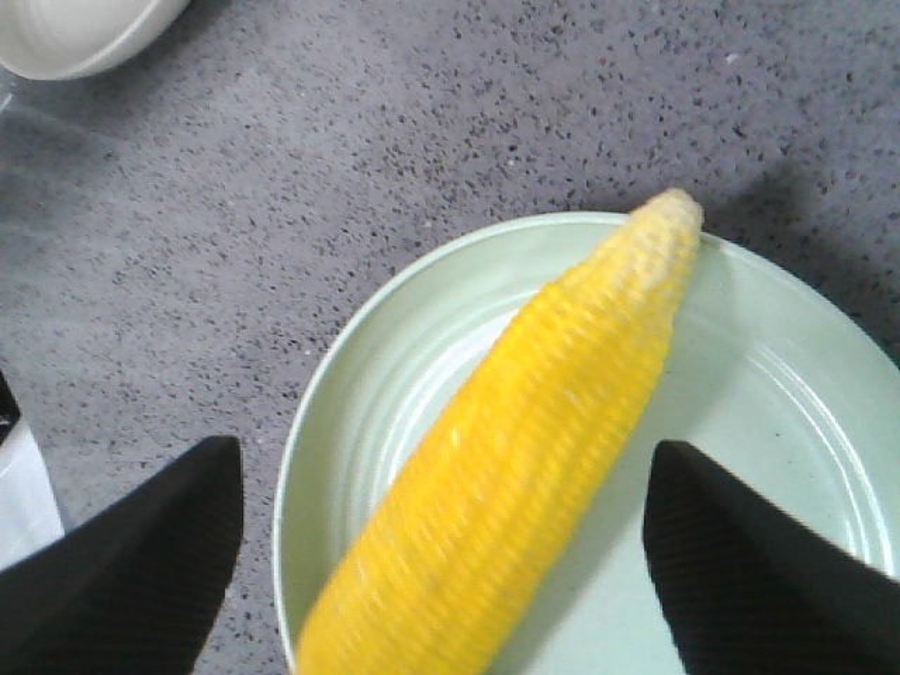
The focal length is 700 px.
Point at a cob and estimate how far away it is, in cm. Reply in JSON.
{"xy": [483, 509], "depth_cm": 16.7}
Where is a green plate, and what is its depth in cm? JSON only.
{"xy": [774, 386], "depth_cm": 17.3}
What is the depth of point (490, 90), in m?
0.240
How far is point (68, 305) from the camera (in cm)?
33.5
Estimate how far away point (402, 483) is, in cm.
18.3
